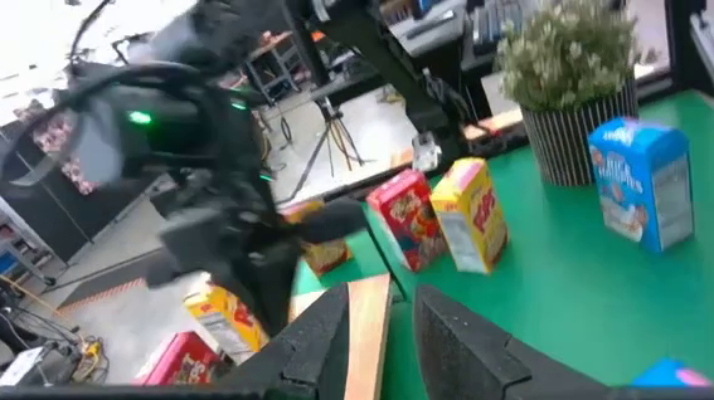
Input: Which has the larger depth value, the yellow carton at (469, 211) or the blue cereal box at (639, 150)?
Output: yellow carton
Input: real length of the yellow carton at (469, 211) in centimeters?
Output: 13.8
Input: Length of the straight line joining the yellow carton at (469, 211) and the blue cereal box at (639, 150) in centimeters?
Output: 16.6
